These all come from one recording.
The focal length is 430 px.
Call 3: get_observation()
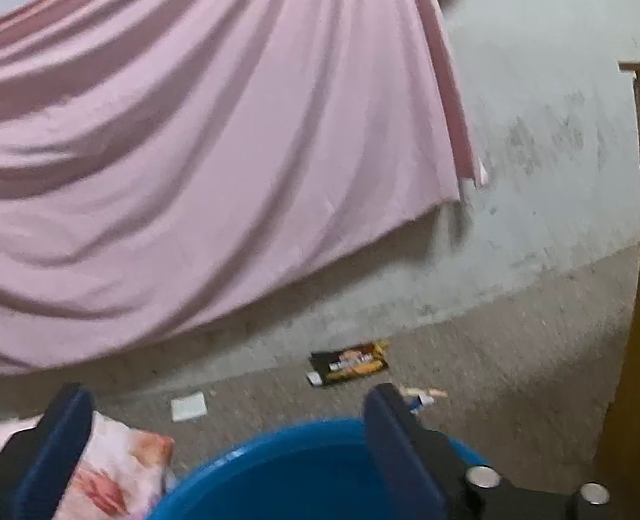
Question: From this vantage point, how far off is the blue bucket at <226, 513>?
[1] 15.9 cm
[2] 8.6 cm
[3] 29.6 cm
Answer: 3

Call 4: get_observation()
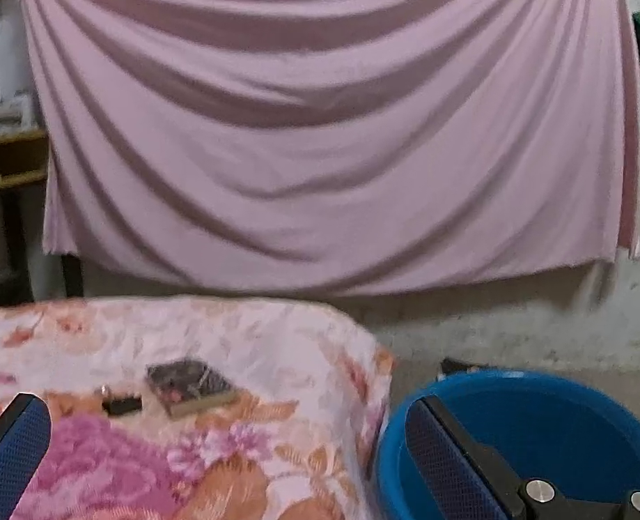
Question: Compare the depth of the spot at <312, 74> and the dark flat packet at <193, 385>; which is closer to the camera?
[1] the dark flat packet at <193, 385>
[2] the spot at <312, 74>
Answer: 1

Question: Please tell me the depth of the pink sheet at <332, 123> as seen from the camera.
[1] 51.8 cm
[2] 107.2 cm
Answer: 2

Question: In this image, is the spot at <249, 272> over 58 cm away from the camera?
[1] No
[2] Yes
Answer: 2

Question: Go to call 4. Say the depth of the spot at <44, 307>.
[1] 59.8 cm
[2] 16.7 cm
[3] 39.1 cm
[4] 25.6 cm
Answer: 3

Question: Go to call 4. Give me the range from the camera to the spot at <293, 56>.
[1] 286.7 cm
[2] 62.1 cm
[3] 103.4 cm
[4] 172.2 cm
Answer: 3

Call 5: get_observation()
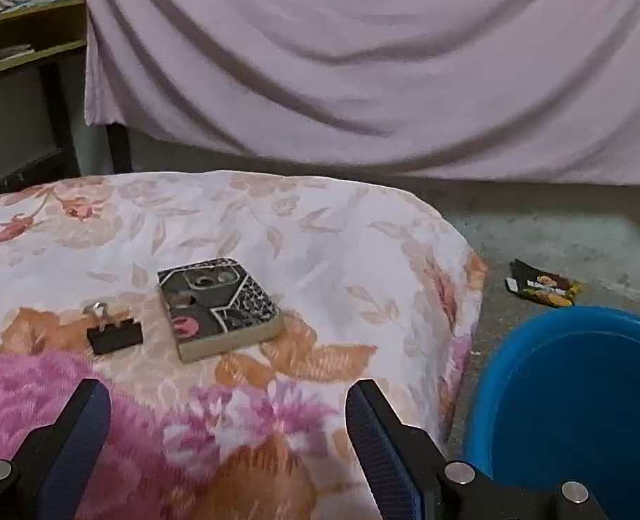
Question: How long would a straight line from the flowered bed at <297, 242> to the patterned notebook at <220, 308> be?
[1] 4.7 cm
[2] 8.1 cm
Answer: 2

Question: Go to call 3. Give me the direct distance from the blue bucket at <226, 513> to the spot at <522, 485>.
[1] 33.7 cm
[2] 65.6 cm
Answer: 2

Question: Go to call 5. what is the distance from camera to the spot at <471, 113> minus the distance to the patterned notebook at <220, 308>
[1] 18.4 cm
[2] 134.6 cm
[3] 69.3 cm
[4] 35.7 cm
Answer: 3

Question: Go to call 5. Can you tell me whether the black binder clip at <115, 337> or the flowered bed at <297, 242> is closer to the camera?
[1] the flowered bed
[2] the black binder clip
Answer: 2

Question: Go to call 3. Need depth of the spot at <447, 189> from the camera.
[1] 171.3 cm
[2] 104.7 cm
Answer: 2

